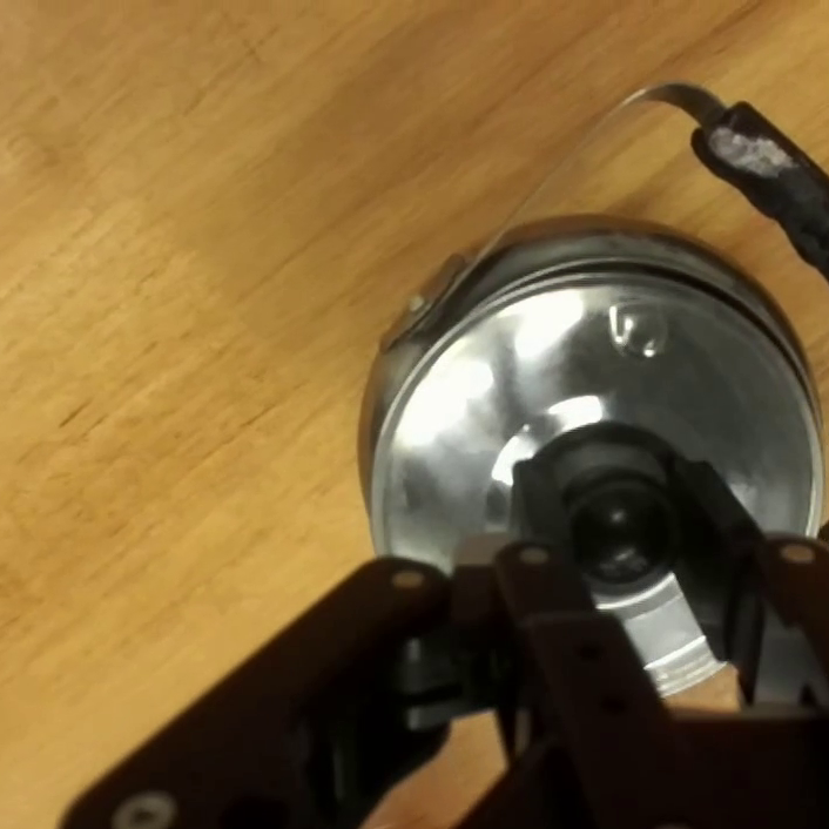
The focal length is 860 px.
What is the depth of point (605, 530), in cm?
16.5
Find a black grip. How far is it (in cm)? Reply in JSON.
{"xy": [753, 156], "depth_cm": 18.3}
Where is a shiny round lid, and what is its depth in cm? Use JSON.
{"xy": [591, 348], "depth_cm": 17.2}
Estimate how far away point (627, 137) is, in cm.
24.3
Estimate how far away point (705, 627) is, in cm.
15.5
